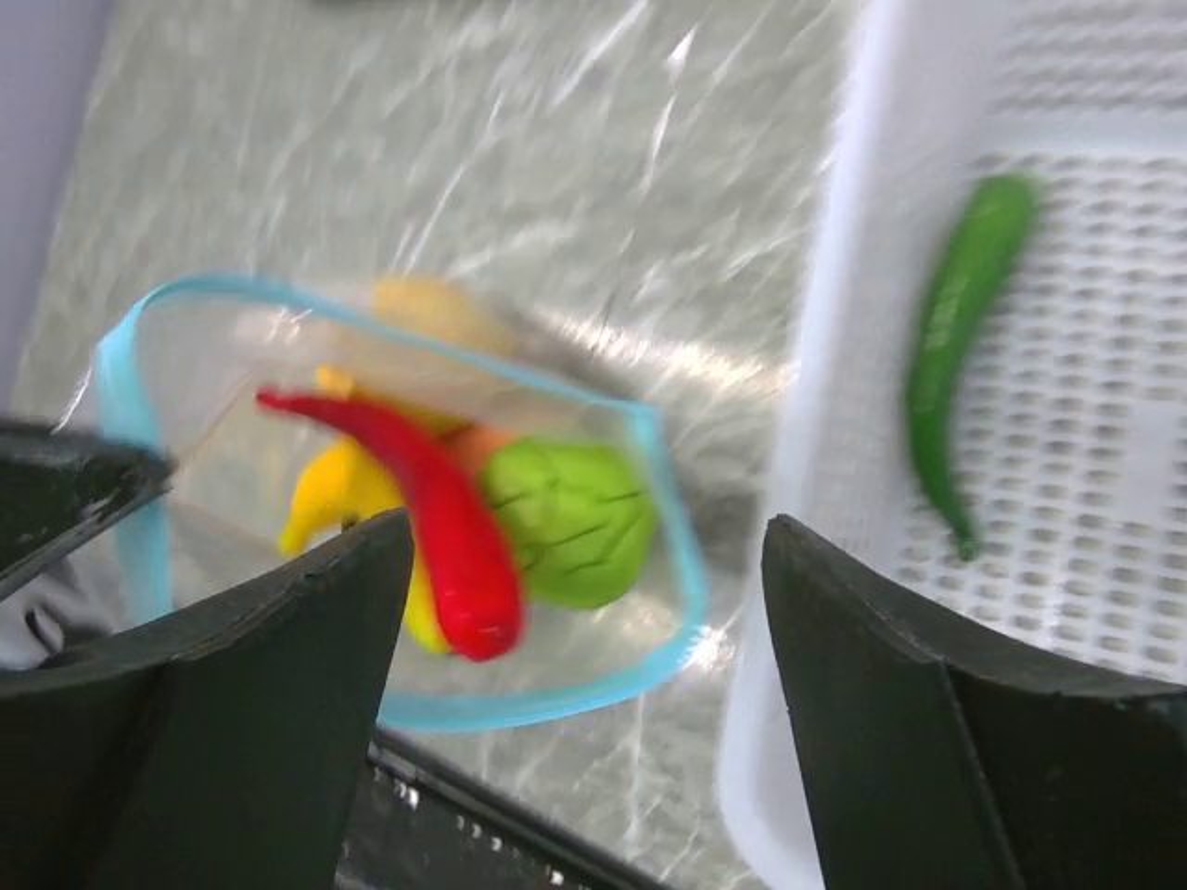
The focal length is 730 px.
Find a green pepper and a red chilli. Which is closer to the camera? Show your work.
Green pepper: at (959, 334), depth ≈ 30.3 cm
Red chilli: at (440, 514), depth ≈ 23.0 cm
Depths: 23.0 < 30.3
Closer: red chilli
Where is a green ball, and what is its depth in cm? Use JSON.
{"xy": [572, 525], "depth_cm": 25.6}
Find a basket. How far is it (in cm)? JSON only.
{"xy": [839, 355], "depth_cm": 25.8}
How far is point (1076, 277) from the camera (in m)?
0.310
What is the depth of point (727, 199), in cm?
37.8
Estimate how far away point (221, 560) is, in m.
0.491
